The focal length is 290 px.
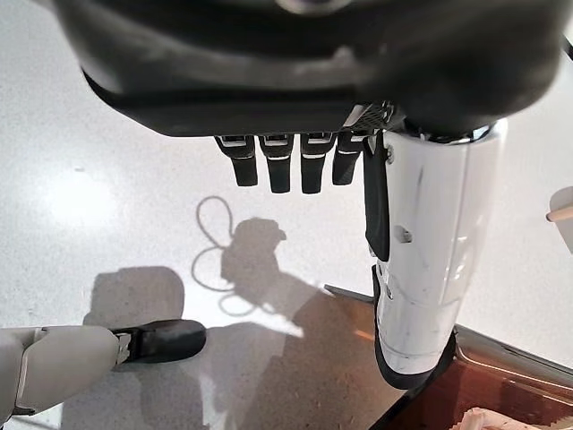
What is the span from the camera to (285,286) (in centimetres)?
60.5

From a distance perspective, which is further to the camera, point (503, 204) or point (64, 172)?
point (503, 204)

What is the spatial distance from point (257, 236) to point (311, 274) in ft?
0.47

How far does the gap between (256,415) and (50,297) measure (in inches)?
16.53

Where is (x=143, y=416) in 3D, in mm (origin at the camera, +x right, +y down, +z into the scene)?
(-252, 346, 484)

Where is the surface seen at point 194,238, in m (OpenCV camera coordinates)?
(-0.203, 0.059, 0.595)

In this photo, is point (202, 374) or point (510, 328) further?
point (510, 328)

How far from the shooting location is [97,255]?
21.45 inches

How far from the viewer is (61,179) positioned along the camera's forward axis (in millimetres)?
572

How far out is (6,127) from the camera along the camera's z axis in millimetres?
578

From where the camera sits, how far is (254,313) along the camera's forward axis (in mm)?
576

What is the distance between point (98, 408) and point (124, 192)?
0.38 m

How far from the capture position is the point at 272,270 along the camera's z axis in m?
0.61

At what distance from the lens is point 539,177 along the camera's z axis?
92.0cm

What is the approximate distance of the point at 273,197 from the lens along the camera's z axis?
660 millimetres

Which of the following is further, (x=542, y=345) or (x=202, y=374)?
(x=542, y=345)

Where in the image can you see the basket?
[501,377]

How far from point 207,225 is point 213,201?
0.06 m
